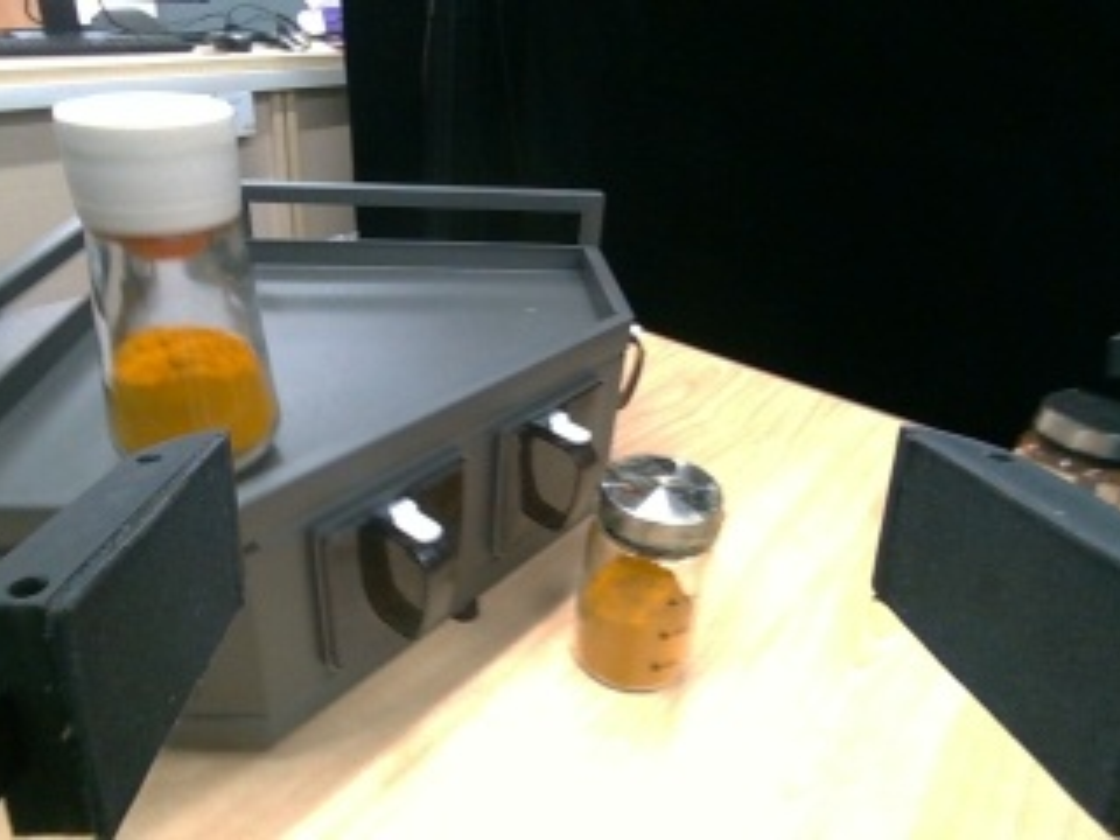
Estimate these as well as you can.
Input: Hey, how wide's the jar @ (659, 519), in centimeters? Just the number.
Output: 4.3
